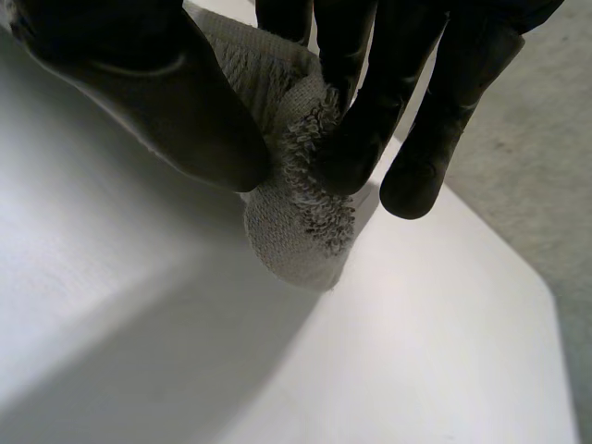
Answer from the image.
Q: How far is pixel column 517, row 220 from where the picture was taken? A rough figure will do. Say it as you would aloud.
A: sixty-two centimetres
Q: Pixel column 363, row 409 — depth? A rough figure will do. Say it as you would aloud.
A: twenty-four centimetres
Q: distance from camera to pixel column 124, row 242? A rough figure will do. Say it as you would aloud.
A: twenty-two centimetres
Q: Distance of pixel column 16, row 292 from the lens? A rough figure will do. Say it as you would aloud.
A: seventeen centimetres
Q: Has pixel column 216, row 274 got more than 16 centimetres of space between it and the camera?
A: yes
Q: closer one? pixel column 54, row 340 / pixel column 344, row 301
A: pixel column 54, row 340
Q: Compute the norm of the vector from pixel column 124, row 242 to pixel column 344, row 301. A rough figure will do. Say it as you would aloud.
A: seventeen centimetres
